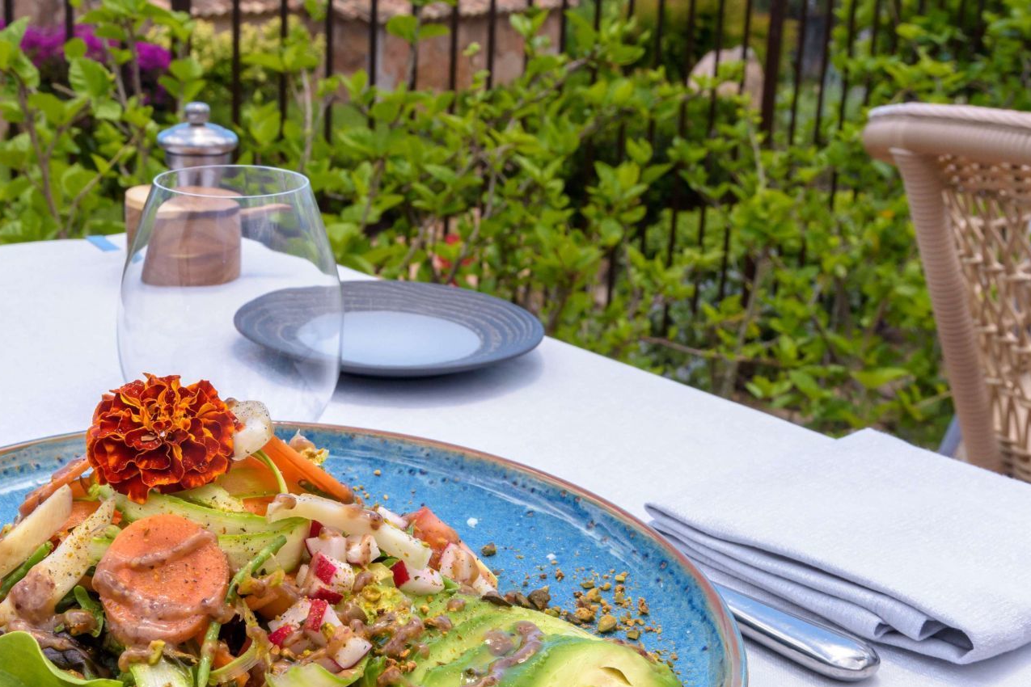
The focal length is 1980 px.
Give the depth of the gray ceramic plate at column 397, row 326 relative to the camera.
98.1 centimeters.

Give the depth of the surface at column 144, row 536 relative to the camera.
59.4 centimeters.

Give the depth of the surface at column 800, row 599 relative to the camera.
68.0 centimeters.

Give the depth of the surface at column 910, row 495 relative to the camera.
73.8 centimeters.

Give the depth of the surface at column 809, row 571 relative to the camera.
68.5 centimeters.

